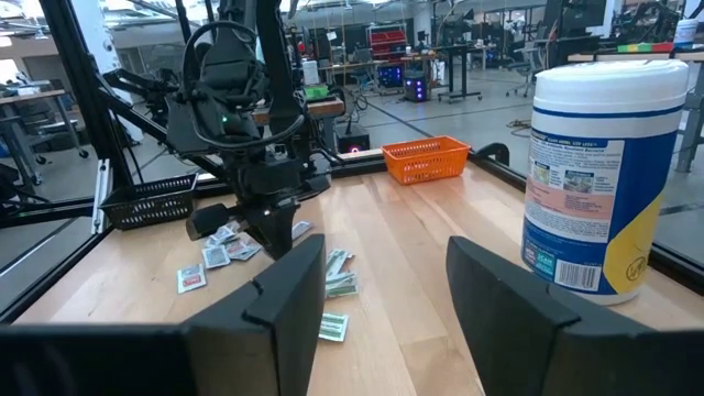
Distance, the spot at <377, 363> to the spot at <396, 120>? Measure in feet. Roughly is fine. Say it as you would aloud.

thirteen feet

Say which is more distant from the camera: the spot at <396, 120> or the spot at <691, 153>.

the spot at <396, 120>

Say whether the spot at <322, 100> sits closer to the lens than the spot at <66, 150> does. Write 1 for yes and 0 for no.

1

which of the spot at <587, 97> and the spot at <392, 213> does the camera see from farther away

the spot at <392, 213>

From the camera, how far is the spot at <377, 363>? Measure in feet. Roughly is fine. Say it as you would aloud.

one foot

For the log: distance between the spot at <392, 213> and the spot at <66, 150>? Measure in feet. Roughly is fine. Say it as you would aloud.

fifteen feet

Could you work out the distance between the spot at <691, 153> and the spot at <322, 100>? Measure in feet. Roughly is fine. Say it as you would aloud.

nine feet

